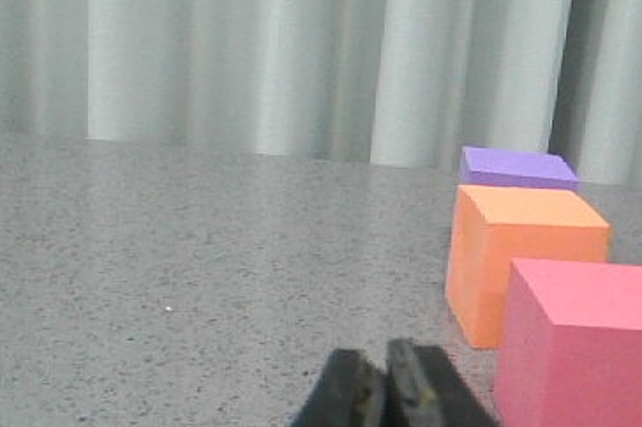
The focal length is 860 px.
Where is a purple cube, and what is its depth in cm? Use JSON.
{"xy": [484, 166], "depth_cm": 48.3}
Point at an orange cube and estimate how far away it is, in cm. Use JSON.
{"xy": [500, 224], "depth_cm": 37.8}
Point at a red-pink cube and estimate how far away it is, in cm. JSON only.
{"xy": [611, 353], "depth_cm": 28.4}
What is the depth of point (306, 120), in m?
0.716
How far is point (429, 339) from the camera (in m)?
0.401
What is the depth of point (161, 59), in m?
0.703
